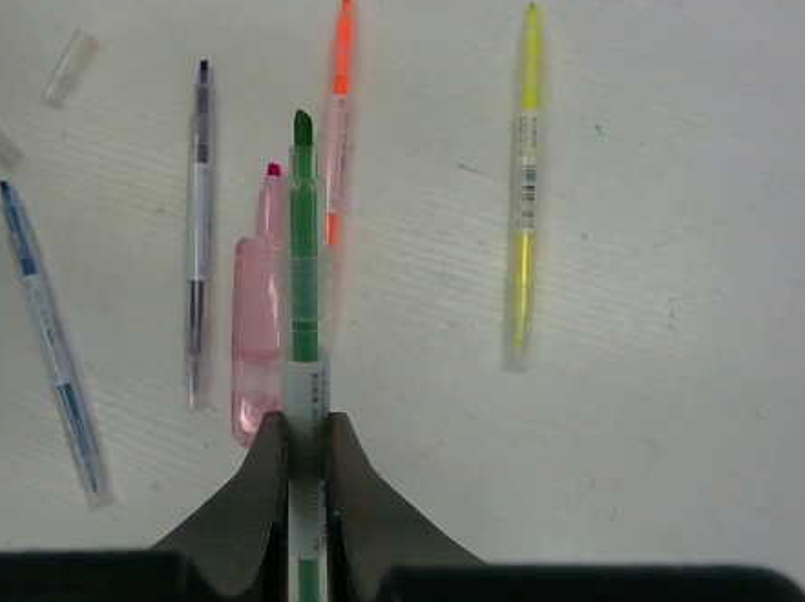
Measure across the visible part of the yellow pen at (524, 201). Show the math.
Actual size ≈ 14.5 cm
Endpoints: (516, 371), (534, 6)
Apparent size = √((534 - 516)² + (371 - 6)²) = 365 px
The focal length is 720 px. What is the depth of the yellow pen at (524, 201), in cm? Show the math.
Depth = focal length · actual size / apparent size = 720 · 14.5 / 365 = 28.6 cm
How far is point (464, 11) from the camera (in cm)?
29.0
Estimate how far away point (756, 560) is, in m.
0.268
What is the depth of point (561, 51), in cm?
28.4
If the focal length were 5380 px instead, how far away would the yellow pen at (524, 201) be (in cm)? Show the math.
Depth = focal length · actual size / apparent size = 5380 · 14.5 / 365 = 213.7 cm
